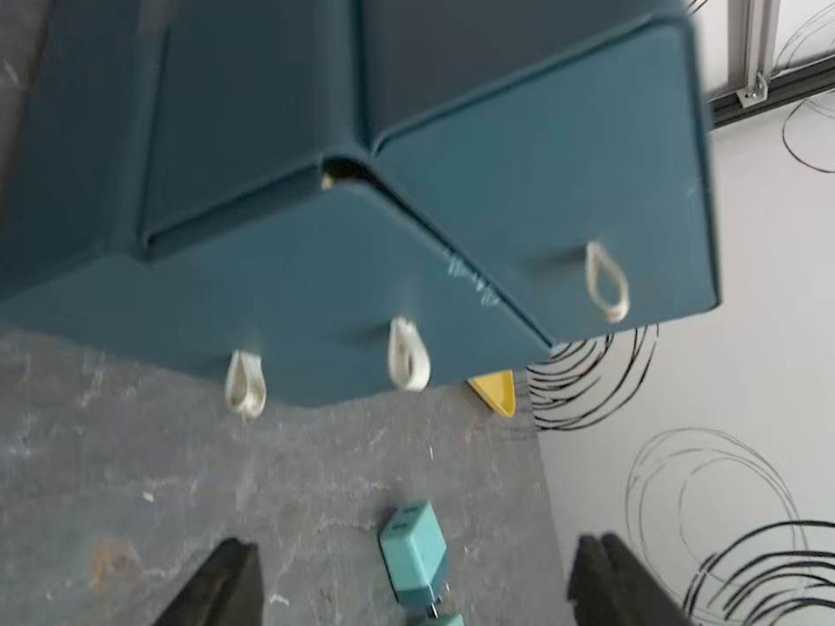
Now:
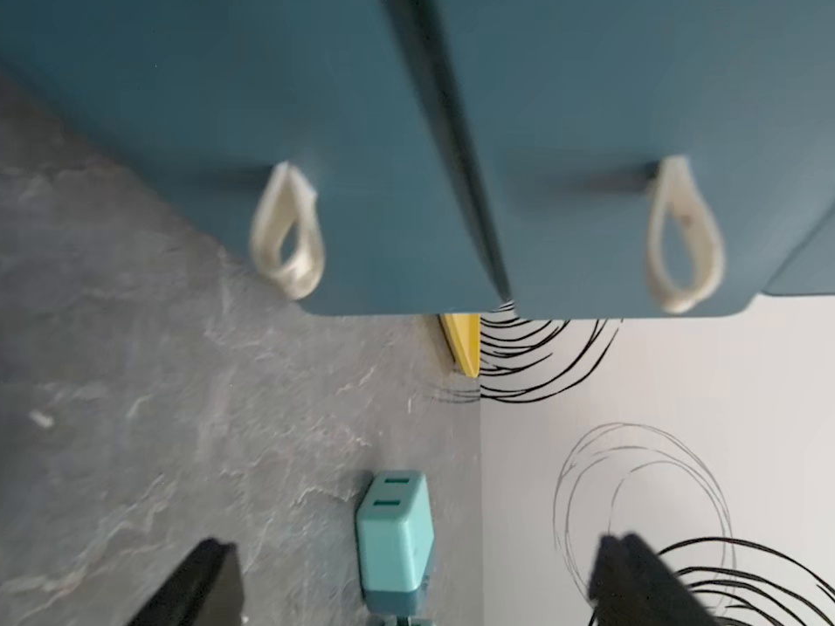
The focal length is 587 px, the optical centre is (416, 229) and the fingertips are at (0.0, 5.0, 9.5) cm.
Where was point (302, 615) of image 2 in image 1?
[335, 604]
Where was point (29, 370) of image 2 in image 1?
[138, 475]
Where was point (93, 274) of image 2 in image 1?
[163, 423]
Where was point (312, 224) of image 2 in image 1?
[257, 377]
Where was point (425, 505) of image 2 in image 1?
[433, 525]
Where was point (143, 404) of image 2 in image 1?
[199, 483]
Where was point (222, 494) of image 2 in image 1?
[258, 528]
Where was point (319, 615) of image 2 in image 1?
[351, 605]
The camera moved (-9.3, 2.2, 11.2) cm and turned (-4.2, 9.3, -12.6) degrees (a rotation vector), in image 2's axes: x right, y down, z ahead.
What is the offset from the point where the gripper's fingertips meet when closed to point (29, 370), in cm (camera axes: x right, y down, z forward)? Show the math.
Match in image 1: (138, 475)
Lens distortion: small, but non-square pixels can throw off triangulation
Estimated depth ≈ 10.3 cm
Right of the camera ≈ -6.8 cm
Down from the camera ≈ 2.3 cm
From the fingertips = (right, down, depth) - fingertips = (-6.8, 2.3, 10.3) - (0.0, 5.0, 9.5) = (-6.8, -2.7, 0.8) cm
Would the fingertips close on that exact spot? no
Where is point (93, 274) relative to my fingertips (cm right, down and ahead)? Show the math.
Match in image 1: (163, 423)
Lens distortion: small
Corrected for the turn = (163, 423) rotated by (4.2, -9.3, 12.6) degrees = (11, 318)
Shift in x = 11 - 93 = -82 px
Pixels from centre = 11 - 416 = -405 px
Depth = (focal length · move right - pixels from centre · move ahead) / shift = (587 · (-9.3) - (-405) · 11.2) / (-82) = (-5459.1 - (-4536)) / (-82) = -923.1 / (-82) = 11.3 cm
Right of the camera = (x - centre x) · depth / focal length = (93 - 416) · 11.3 / 587 = -6.2 cm
Down from the camera = (y - centre y) · depth / focal length = (274 - 229) · 11.3 / 587 = 0.9 cm
From the fingertips = (right, down, depth) - fingertips = (-6.2, 0.9, 11.3) - (0.0, 5.0, 9.5) = (-6.2, -4.1, 1.8) cm
Would the fingertips close on that exact spot? no
